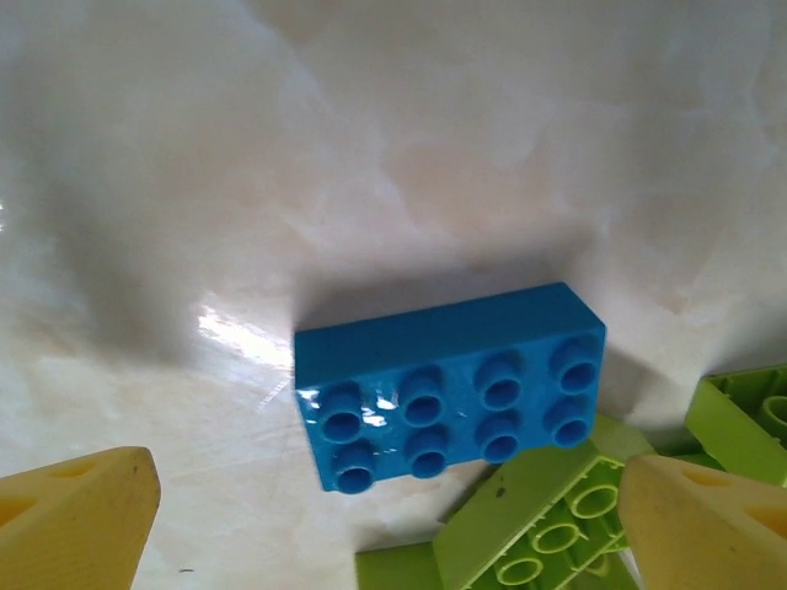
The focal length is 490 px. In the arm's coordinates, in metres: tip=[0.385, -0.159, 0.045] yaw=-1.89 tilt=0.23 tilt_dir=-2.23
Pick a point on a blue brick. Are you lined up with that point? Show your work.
Blue brick: at (449, 387)
Where the gripper would land: (377, 431)
Error right in the picture ≈ 0.016 m
Error up in the picture ≈ 0.010 m
Picture right, in the arm's axes = (cos(yaw), sin(yaw)) = (cos(-1.89), sin(-1.89)) = (-0.314, -0.949)
Picture up, in the arm's axes = (-sin(yaw), cos(yaw)) = (0.949, -0.314)
Move = error right * picture right + error up * picture up = 0.016 * (-0.314, -0.949) + 0.010 * (0.949, -0.314) = (0.004, -0.018) m
Target = tip + move = (0.385, -0.159) + (0.004, -0.018) = (0.389, -0.177) m
Distance to move = sqrt(0.004^2 + (-0.018)^2) = 0.018 m
Lined up (within 0.02 m)? 0.018 < 0.02, so yes
